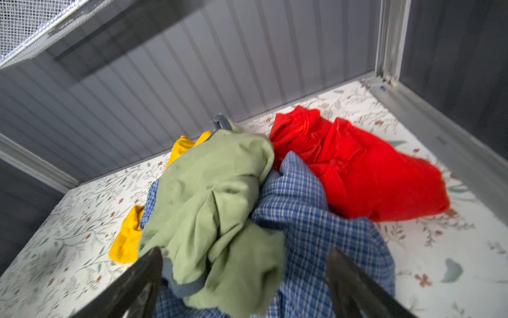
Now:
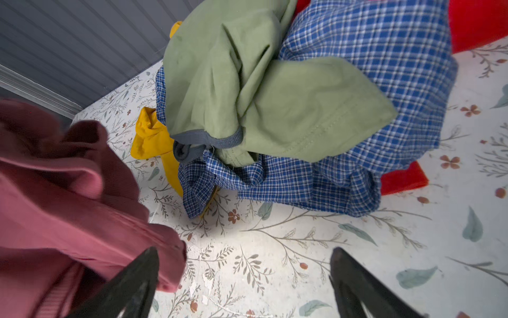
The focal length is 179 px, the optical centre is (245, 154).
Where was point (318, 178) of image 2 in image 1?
out of view
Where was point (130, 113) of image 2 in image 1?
[121, 202]
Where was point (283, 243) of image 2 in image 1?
out of view
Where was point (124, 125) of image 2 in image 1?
[112, 214]
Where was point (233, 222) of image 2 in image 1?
out of view
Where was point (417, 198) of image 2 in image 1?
out of view
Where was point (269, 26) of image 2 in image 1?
[238, 216]
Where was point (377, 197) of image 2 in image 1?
out of view
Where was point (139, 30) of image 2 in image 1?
[149, 130]
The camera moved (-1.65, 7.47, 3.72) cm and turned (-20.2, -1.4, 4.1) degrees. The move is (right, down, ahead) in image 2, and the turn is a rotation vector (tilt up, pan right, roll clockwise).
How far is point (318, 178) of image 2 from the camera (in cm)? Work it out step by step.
In image 1: out of view, so can't triangulate
Depth ≈ 19.1 cm
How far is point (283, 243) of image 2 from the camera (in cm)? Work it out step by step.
In image 1: out of view, so can't triangulate
Depth ≈ 20.9 cm
